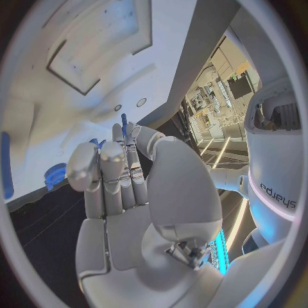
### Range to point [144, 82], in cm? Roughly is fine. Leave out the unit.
12

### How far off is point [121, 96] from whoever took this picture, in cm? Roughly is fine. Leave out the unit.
11

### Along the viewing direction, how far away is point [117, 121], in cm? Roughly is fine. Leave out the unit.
17

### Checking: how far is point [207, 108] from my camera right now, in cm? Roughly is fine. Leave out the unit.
267

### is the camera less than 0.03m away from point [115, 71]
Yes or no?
No

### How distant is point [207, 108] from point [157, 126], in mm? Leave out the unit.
3170

